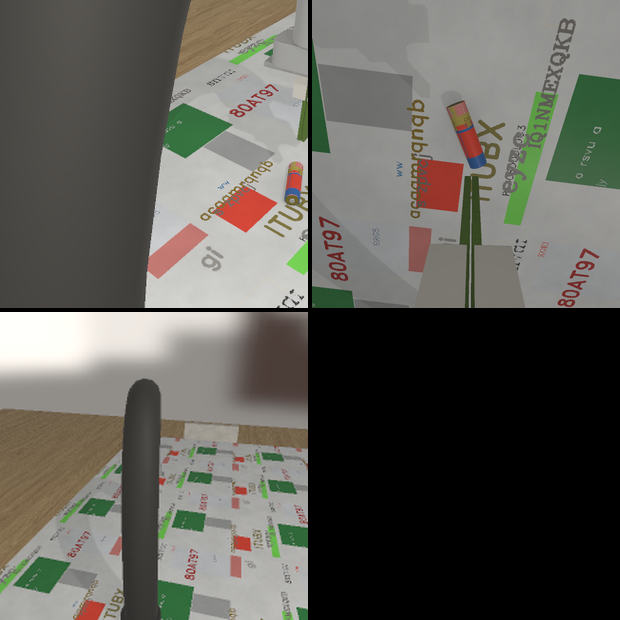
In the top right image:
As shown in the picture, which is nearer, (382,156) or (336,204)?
(382,156)

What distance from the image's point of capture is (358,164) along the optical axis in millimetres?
219

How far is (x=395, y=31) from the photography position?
0.17 metres

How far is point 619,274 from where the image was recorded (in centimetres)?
27.0

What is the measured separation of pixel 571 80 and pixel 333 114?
9.08 inches

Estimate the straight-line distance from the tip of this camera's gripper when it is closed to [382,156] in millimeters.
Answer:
130

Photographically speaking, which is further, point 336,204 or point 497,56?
point 336,204

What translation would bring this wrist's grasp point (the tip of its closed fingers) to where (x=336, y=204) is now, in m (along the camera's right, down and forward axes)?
(-0.162, 0.043, 0.115)

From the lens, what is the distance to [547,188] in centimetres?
22.2

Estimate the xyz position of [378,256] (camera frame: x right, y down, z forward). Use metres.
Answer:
(-0.120, 0.142, 0.273)

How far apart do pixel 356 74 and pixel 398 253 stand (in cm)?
22.6

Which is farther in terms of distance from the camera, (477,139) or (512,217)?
(512,217)

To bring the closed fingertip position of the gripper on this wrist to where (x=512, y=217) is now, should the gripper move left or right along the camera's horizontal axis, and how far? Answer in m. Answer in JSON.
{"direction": "right", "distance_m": 0.054}

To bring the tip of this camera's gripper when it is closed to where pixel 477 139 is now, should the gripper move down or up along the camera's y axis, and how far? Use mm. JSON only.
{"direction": "up", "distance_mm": 33}

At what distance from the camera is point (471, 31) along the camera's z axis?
0.547 ft

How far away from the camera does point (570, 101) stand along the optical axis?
0.608 feet

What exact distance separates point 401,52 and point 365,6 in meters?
0.04

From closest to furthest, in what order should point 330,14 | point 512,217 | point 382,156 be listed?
point 330,14
point 382,156
point 512,217

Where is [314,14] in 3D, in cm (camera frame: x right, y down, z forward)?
(-12.7, -11.7, 16.6)

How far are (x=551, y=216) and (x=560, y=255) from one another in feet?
0.22

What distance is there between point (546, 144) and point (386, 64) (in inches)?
6.74

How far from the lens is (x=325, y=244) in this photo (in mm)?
268

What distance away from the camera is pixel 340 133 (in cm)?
20.6

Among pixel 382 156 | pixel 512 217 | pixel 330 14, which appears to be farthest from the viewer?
pixel 512 217

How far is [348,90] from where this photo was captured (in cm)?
18.9

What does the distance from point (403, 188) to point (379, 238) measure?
88mm

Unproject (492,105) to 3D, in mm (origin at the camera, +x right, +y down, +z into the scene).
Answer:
(26, -47, 190)
